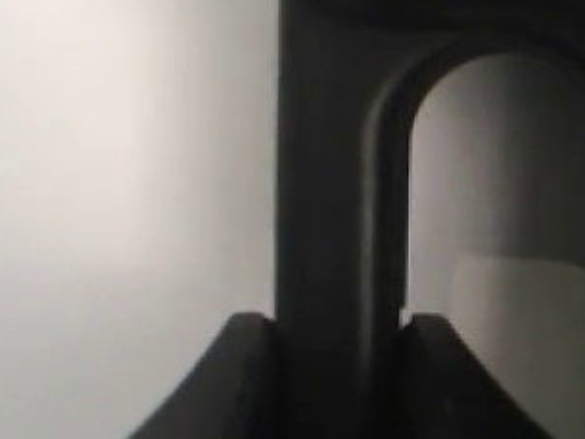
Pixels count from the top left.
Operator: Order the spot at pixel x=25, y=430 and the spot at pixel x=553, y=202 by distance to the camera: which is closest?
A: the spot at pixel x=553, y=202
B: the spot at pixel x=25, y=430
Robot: A
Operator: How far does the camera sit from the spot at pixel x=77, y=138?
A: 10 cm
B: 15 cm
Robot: B
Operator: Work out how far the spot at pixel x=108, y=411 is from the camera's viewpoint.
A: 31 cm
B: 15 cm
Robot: B
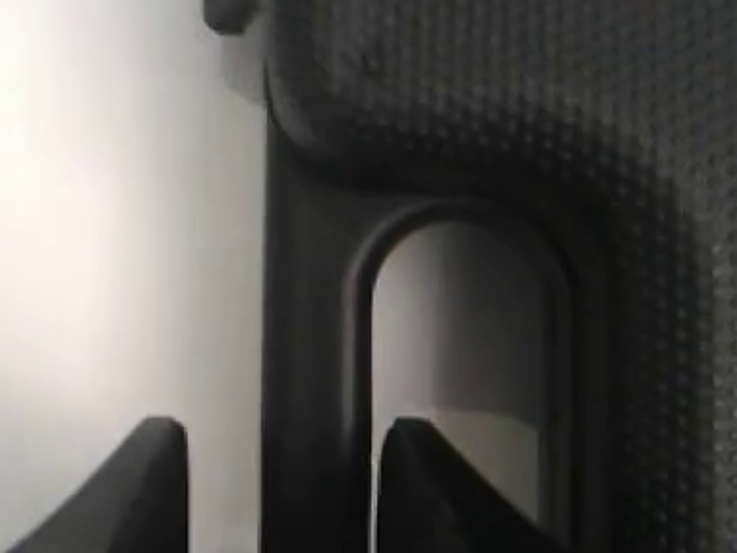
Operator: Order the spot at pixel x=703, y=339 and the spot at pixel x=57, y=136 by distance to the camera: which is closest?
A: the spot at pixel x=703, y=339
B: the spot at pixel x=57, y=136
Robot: A
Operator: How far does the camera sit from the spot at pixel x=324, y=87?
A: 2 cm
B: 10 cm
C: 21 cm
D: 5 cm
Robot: B
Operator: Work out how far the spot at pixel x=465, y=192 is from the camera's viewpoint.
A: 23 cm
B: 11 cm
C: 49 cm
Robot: B
